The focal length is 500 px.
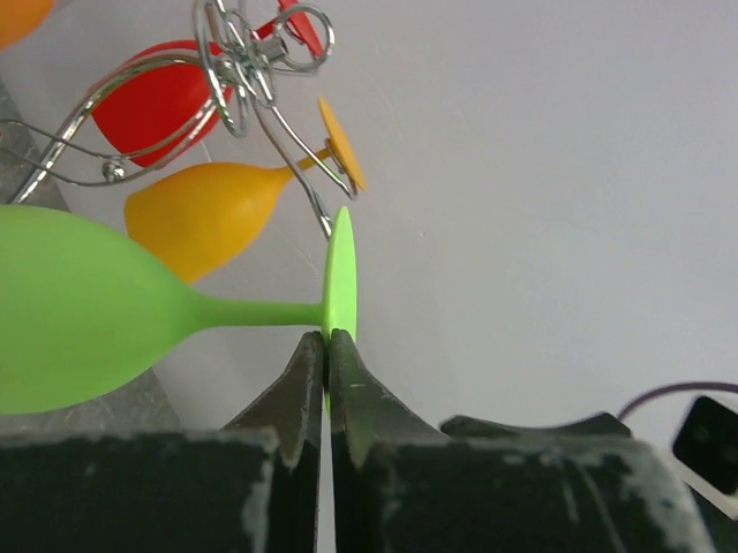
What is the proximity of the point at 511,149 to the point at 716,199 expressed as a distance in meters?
0.216

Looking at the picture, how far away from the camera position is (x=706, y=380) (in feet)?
1.964

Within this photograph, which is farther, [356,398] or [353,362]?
[353,362]

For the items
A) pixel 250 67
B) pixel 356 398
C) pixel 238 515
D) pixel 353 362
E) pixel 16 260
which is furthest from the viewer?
pixel 250 67

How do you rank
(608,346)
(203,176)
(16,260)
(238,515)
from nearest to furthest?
(238,515), (16,260), (203,176), (608,346)

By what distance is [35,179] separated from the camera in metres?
0.318

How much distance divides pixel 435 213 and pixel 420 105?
117mm

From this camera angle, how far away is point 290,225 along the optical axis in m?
0.578

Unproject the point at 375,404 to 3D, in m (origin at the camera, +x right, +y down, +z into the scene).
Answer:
(0.001, 0.023, 0.090)

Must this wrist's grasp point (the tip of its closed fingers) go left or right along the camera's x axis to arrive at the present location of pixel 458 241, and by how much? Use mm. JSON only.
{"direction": "right", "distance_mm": 111}

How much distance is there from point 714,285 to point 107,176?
0.601 metres

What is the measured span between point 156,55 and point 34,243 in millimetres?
201

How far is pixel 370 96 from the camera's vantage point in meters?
0.530

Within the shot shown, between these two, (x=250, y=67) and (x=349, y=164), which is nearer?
(x=250, y=67)

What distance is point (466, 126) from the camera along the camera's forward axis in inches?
20.98

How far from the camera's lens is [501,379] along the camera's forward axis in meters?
0.620

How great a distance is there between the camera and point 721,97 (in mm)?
506

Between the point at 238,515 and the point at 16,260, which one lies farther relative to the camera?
the point at 16,260

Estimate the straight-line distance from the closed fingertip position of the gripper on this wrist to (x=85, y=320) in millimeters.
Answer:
76

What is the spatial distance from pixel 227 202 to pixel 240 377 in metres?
0.352

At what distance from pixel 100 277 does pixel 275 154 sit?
16.77 inches

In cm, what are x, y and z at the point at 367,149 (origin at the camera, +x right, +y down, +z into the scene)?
(-0.3, -14.0, 54.8)

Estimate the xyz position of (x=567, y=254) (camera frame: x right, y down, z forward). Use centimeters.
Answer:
(21.9, -2.5, 56.6)

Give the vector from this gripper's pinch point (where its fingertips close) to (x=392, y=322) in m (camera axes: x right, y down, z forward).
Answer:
(0.039, 0.036, 0.458)

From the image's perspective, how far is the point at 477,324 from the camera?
1.967 feet

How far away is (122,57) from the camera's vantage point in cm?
53.4

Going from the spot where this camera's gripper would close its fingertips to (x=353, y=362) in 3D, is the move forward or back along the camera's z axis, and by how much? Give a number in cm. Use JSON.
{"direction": "back", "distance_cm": 3.4}
